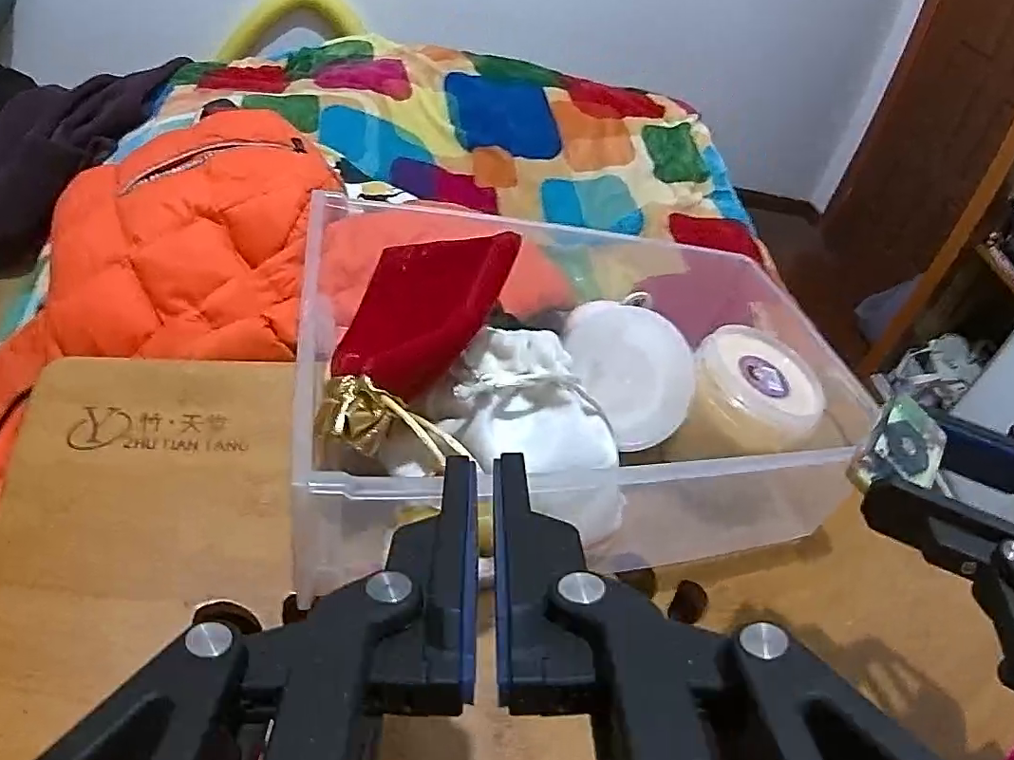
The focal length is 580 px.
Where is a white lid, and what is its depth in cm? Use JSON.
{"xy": [628, 365], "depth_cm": 25.2}
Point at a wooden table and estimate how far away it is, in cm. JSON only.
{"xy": [128, 527], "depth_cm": 18.1}
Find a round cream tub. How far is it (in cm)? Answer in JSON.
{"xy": [759, 398], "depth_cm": 23.3}
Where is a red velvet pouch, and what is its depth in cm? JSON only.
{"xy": [437, 314], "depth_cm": 19.5}
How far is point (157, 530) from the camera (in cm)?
18.4
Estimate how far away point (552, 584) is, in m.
0.080
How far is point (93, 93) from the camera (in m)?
0.700
